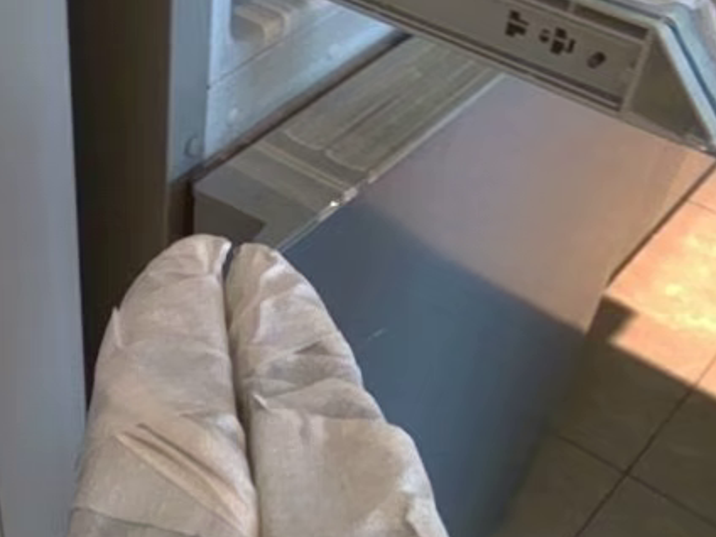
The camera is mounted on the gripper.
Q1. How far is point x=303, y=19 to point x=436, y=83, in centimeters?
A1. 9.5cm

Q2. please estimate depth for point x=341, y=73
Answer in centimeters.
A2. 61.6cm

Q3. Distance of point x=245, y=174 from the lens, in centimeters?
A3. 54.3cm

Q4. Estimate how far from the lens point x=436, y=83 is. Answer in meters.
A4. 0.630m

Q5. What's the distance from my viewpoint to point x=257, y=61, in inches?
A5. 21.7in

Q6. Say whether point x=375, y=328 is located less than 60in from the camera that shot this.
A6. yes

